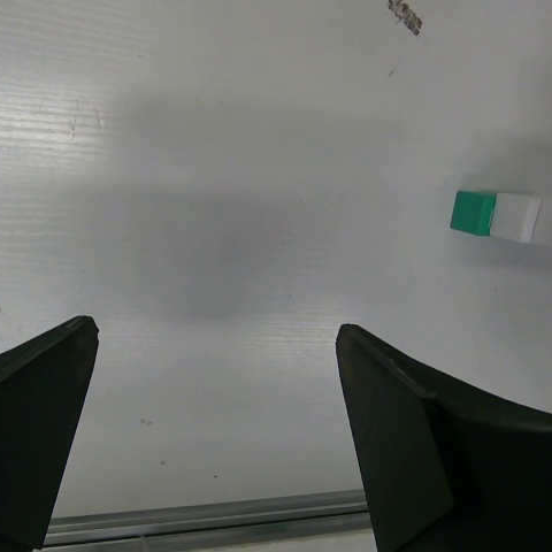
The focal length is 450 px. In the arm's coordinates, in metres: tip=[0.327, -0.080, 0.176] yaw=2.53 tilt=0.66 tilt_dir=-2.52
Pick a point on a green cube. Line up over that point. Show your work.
Green cube: at (474, 209)
Spot straight below the gripper: (164, 243)
Offset right in the picture ≈ 0.223 m
Offset up in the picture ≈ 0.020 m
Picture right, in the arm's axes = (cos(yaw), sin(yaw)) = (cos(2.53), sin(2.53)) = (-0.819, 0.574)
Picture up, in the arm's axes = (-sin(yaw), cos(yaw)) = (-0.574, -0.819)
Move = offset right × picture right + offset up × picture up = 0.223 × (-0.819, 0.574) + 0.020 × (-0.574, -0.819) = (-0.194, 0.112) m
New position = tip + move = (0.327, -0.080) + (-0.194, 0.112) = (0.133, 0.032) m
Distance to move = √((-0.194)² + 0.112²) = 0.224 m
Already lined up (within 0.02 m)? 0.224 ≥ 0.02, so no
